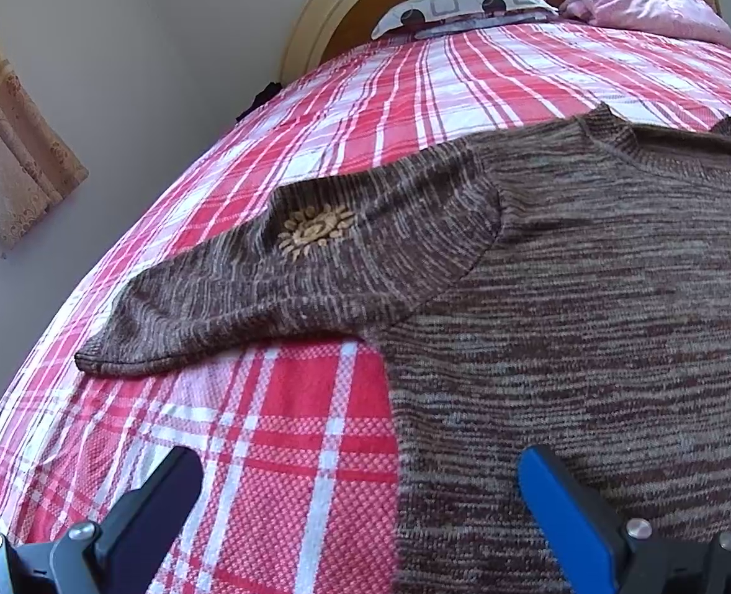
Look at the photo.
**Question:** Compute the depth of the brown knitted sweater at (617, 315) in camera coordinates. [cm] Just the number.
**Answer:** 13.0

**Question:** How far is the point at (75, 208) from me, looking through this camera? [cm] Just the number.
**Answer:** 104.1

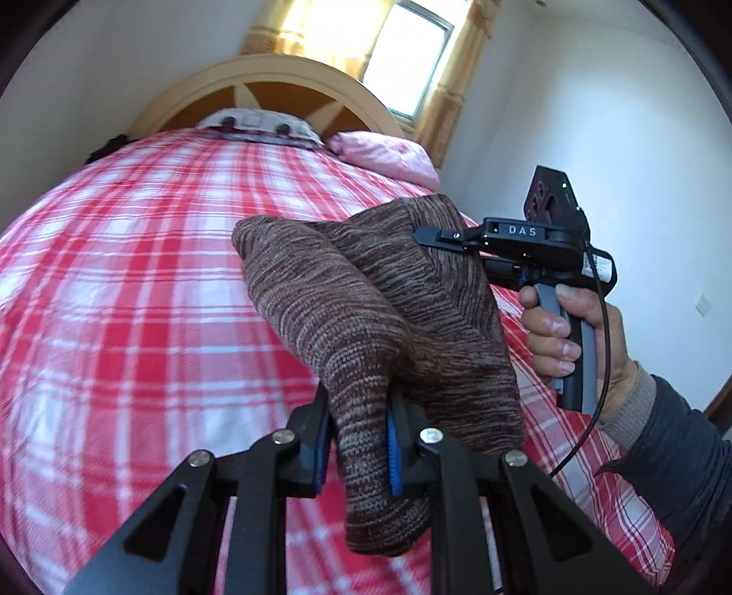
**Question:** Compute the depth of the pink pillow at (384, 151) in camera coordinates. [cm] Just the number.
**Answer:** 130.0

**Question:** How far is the brown striped knitted garment at (366, 311) from me, looking through this camera? [cm] Just the number.
**Answer:** 11.6

